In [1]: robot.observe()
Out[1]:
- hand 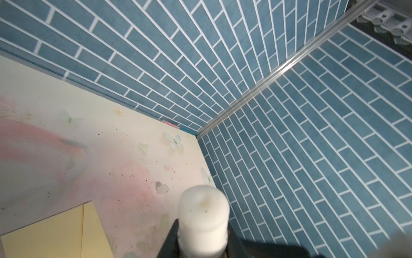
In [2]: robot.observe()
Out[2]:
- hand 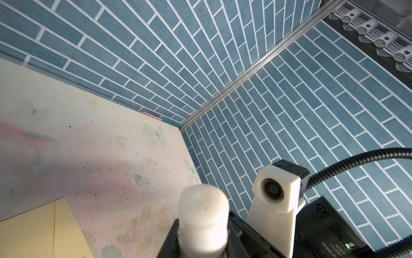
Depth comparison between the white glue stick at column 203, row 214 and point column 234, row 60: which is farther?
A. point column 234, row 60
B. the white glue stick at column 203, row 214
A. point column 234, row 60
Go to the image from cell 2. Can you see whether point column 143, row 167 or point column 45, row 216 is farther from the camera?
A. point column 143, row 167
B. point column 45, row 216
A. point column 143, row 167
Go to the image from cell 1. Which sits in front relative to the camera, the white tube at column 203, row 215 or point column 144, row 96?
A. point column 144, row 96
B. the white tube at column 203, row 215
B. the white tube at column 203, row 215
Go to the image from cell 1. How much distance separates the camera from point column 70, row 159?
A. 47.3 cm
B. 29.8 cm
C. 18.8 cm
B. 29.8 cm
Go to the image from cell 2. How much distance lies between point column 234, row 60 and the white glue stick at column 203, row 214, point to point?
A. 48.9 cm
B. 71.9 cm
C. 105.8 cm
B. 71.9 cm
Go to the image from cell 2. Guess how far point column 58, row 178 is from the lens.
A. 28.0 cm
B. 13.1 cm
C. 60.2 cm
A. 28.0 cm
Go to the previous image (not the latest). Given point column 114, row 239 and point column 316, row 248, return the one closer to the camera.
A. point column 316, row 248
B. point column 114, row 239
B. point column 114, row 239
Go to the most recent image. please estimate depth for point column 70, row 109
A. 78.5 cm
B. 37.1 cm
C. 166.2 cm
B. 37.1 cm
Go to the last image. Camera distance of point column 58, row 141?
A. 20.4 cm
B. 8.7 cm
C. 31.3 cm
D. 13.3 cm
C. 31.3 cm
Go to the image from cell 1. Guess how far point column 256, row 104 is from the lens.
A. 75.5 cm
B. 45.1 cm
A. 75.5 cm
